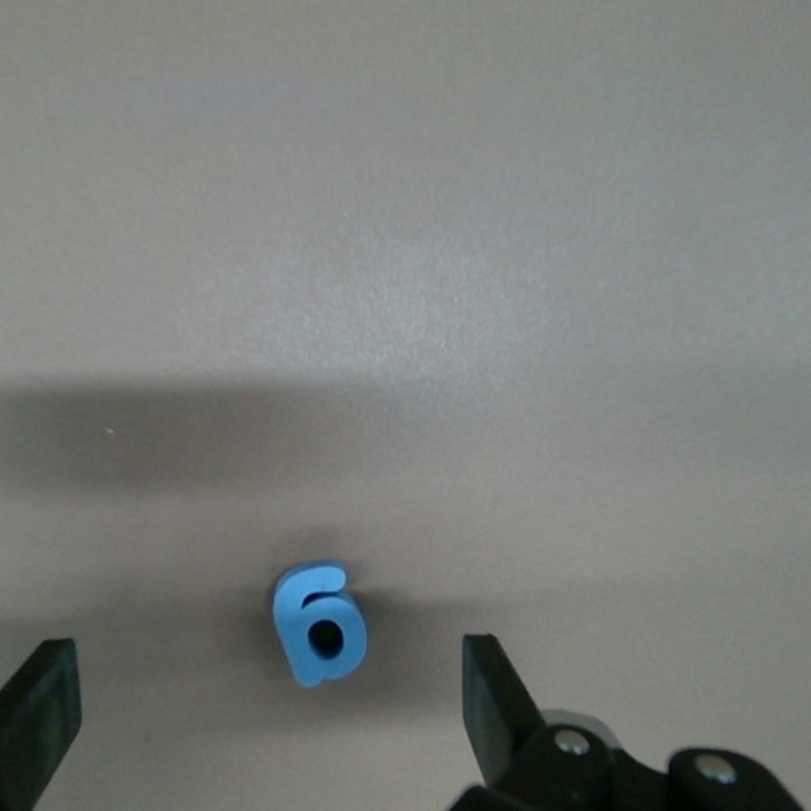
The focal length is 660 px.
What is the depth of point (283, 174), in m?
0.185
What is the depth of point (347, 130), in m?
0.185
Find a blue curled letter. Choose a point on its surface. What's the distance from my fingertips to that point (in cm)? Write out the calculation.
Where the fingertips would meet: pixel (271, 646), depth ≈ 16.4 cm
Blue curled letter: pixel (320, 624), depth ≈ 19.1 cm
Ahead = object depth − fingertip depth = 19.1 − 16.4 = 2.7 cm
Right of the fingertips ≈ 1.2 cm
Down from the fingertips ≈ 0.3 cm
Straight-line distance = √(ahead² + right² + down²) = √(2.7² + 1.2² + 0.3²) = 3.0 cm
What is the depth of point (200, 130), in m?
0.183
